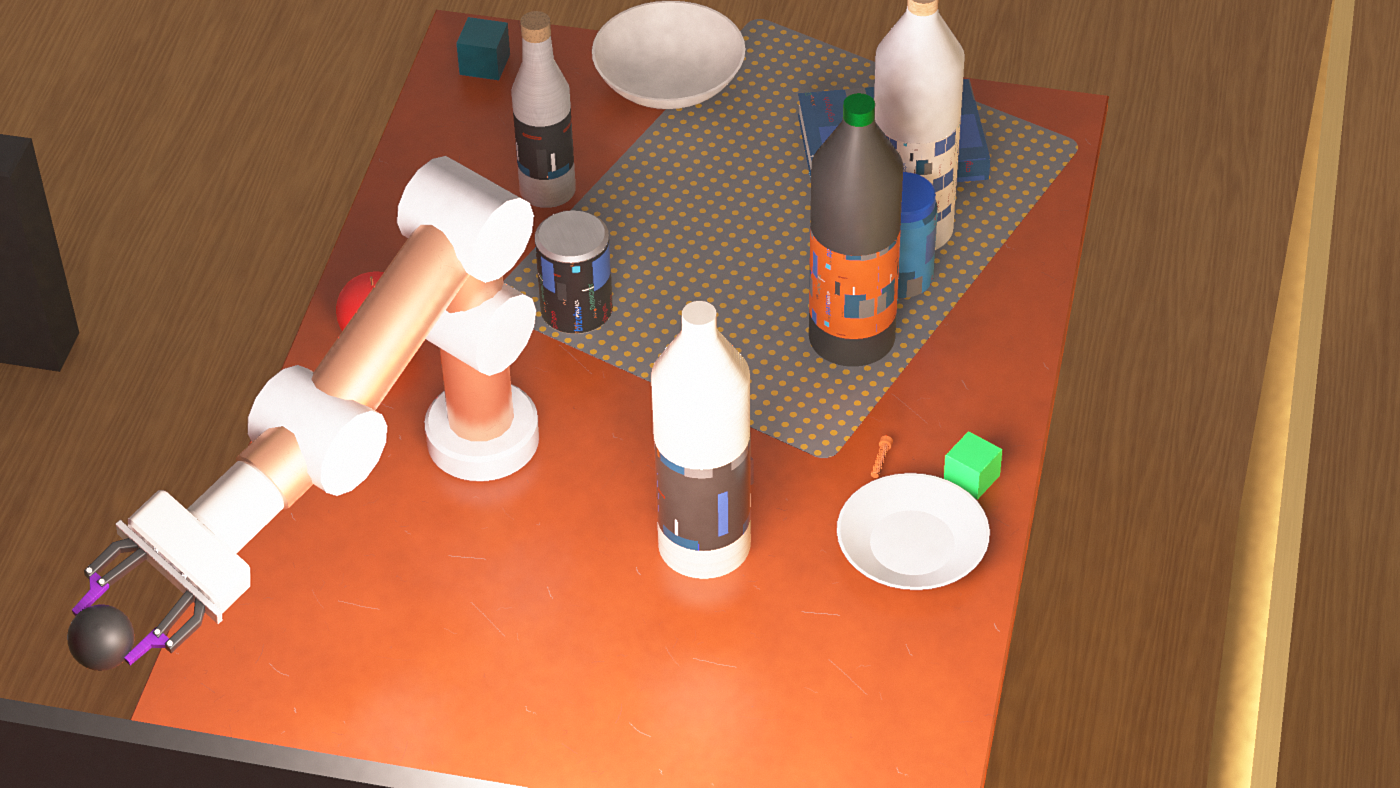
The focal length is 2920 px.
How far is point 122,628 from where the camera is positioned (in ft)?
8.177

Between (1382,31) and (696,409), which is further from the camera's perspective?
(1382,31)

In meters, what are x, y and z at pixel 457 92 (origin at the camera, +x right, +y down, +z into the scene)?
(-0.268, -0.333, 3.227)

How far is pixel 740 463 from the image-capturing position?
104.56 inches

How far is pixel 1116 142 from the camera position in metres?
4.127

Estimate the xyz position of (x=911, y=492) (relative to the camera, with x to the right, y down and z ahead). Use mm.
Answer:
(203, 94, 2801)

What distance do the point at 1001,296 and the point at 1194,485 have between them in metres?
0.789

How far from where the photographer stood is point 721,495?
8.752 ft

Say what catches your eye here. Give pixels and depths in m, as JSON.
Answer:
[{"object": "cube", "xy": [483, 48], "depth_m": 3.210}, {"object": "can", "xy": [574, 272], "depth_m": 2.900}]

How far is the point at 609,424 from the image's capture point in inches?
113.58

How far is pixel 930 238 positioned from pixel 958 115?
0.126m

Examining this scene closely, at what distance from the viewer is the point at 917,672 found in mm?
2670

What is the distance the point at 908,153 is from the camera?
2938mm

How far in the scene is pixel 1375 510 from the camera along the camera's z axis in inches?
143.89

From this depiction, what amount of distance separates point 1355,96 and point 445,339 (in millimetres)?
1920

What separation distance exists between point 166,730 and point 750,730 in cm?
61.2

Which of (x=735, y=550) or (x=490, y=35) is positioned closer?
(x=735, y=550)

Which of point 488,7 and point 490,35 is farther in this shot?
point 488,7
